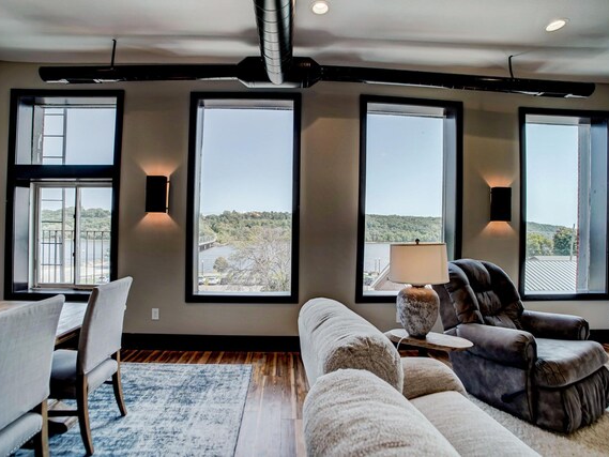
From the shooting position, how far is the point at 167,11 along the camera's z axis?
257 centimetres

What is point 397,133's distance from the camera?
3741mm

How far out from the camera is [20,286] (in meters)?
3.42

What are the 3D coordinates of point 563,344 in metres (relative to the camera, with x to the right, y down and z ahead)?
(1.91, 0.85, 2.35)

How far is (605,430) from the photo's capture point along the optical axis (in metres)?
2.08

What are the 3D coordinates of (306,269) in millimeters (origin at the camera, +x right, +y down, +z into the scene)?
(22, 448, 3442)

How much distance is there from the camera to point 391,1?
2459 millimetres

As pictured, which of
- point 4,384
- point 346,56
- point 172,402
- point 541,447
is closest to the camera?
point 4,384

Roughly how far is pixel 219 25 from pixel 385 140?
2101 mm

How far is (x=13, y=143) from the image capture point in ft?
11.1

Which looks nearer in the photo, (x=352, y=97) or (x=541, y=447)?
(x=541, y=447)

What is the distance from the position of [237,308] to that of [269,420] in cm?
142

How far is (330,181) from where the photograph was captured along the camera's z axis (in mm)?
3477

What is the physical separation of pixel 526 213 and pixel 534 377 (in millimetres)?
2297

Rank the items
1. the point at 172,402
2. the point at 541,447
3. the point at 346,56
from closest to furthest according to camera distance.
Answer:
the point at 541,447 → the point at 172,402 → the point at 346,56

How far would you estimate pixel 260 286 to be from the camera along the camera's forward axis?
3542 millimetres

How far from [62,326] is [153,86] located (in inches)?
106

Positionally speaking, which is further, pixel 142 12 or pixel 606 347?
pixel 606 347

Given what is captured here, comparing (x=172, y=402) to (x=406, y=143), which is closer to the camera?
(x=172, y=402)

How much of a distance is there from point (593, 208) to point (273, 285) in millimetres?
4027

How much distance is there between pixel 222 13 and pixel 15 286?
3.55 metres

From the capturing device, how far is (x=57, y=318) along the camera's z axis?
1.50 meters

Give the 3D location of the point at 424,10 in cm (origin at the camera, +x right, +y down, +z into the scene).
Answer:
(97, -177, 255)
